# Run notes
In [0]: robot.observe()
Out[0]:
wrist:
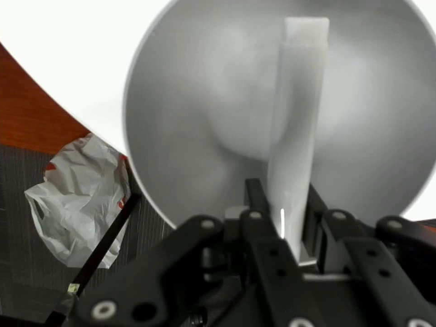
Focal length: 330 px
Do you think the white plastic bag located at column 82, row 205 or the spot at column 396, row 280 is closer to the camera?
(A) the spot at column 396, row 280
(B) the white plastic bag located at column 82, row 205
(A)
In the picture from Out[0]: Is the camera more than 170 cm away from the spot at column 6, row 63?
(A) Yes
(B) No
(B)
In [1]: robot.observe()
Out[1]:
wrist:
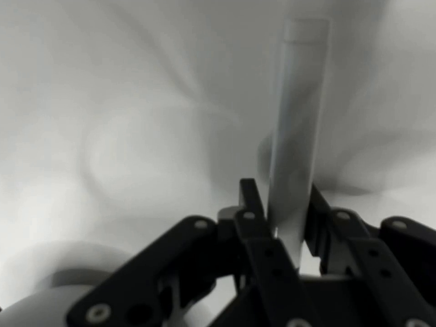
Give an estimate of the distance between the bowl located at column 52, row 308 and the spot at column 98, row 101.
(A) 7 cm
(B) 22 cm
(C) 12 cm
(C)
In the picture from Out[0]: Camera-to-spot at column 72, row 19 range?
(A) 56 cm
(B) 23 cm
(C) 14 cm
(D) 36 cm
(B)
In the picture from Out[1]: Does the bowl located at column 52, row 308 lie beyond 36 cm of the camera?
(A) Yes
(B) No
(B)
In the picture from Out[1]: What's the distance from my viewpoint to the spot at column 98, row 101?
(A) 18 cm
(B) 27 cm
(A)
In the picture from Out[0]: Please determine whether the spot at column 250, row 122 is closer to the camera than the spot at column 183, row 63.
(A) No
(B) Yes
(A)
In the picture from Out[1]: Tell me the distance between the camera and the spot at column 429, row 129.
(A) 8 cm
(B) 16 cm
(B)
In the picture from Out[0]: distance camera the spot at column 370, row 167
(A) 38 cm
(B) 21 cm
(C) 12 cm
(B)
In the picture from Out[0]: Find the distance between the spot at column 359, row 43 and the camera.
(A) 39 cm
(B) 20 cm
(B)
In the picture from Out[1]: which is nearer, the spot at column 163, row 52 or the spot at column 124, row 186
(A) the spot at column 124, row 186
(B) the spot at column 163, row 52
(B)
